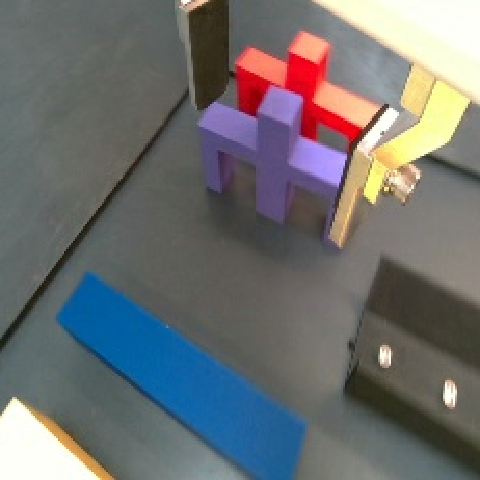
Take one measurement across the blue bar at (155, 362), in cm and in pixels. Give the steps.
Actual span ≈ 19.7 cm
Edges: (67, 301), (296, 460)
Span in the image = √((296 − 67)² + (460 − 301)²) = 279 px
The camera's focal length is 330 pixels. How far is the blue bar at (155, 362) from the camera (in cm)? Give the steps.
Depth = focal length × actual span ÷ span in the image = 330 × 19.7 ÷ 279 = 23.3 cm
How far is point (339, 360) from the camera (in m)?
0.27
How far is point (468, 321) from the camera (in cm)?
25.8
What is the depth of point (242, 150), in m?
0.30
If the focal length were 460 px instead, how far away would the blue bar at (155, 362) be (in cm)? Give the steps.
Depth = focal length × actual span ÷ span in the image = 460 × 19.7 ÷ 279 = 32.5 cm
